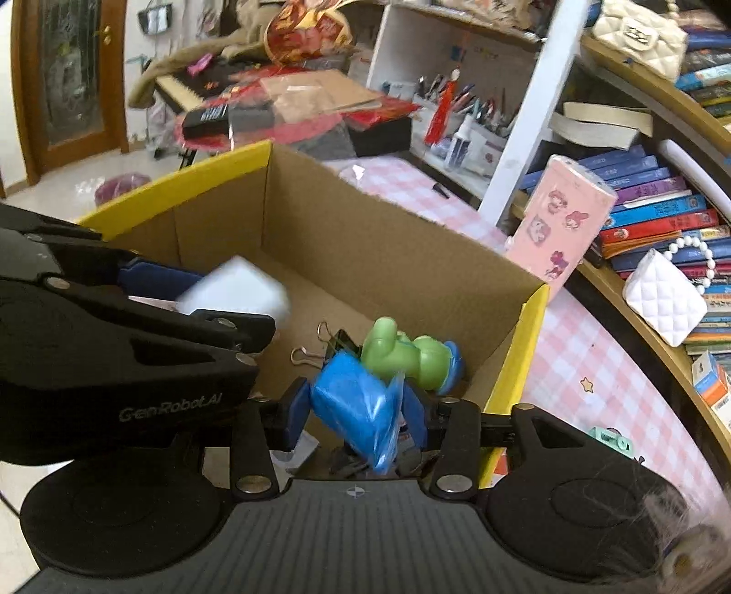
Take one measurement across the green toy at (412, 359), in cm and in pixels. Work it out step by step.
True size ≈ 7.3 cm
Edges: (364, 341), (460, 378)
Size in pixels = sqrt((460 - 364)^2 + (378 - 341)^2) = 103 px
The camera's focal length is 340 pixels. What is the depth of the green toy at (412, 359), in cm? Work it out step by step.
Depth = focal length * true size / size in pixels = 340 * 7.3 / 103 = 24.1 cm
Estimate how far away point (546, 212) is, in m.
0.304
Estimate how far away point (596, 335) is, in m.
0.353
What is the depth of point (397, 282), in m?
0.251
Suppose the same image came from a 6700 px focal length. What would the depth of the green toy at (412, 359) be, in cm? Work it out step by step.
Depth = focal length * true size / size in pixels = 6700 * 7.3 / 103 = 474.9 cm
